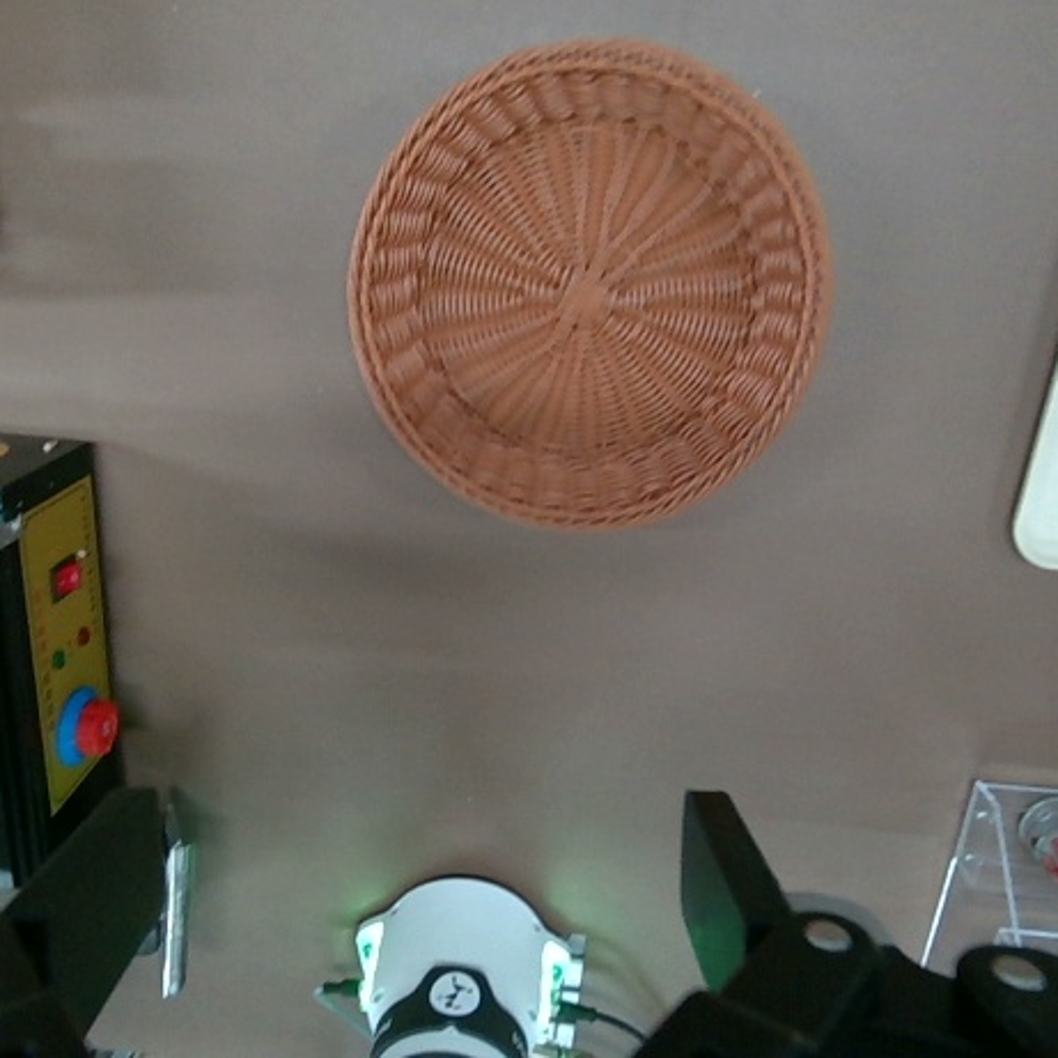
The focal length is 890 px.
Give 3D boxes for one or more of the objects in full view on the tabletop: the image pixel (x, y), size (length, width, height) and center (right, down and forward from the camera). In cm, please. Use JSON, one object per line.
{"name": "round wicker basket", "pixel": [590, 283], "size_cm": [28.4, 28.3, 6.0], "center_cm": [3.6, -14.6, 57.1]}

